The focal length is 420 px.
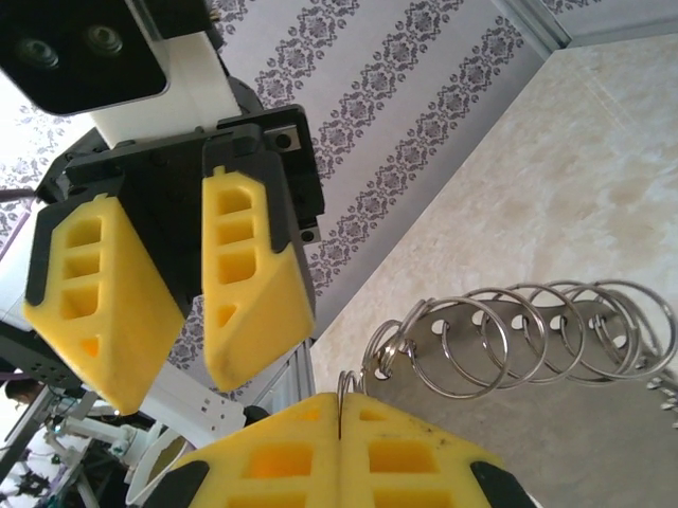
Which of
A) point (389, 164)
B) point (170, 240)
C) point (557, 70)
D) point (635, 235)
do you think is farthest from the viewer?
point (389, 164)

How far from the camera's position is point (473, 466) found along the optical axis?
0.06 meters

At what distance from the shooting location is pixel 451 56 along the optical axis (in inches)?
28.71

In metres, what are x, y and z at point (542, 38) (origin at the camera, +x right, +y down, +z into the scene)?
(0.356, -0.385, 0.721)

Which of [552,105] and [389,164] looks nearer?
[552,105]

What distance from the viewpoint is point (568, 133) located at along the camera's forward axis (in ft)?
1.80

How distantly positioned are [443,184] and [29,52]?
2.454 feet

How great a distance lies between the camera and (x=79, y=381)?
0.40 metres

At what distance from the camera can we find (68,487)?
10.131 feet

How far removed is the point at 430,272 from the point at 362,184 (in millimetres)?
241

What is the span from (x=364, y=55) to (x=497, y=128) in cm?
26.0

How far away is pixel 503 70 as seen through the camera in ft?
2.46

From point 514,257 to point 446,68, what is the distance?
409 millimetres

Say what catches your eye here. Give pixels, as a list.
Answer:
- keyring [519,339]

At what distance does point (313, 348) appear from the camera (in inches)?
33.06

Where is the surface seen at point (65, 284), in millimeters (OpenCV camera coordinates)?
(-77, 7, 115)

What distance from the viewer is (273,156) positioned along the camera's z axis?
0.441 feet

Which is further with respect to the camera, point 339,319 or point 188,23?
point 339,319
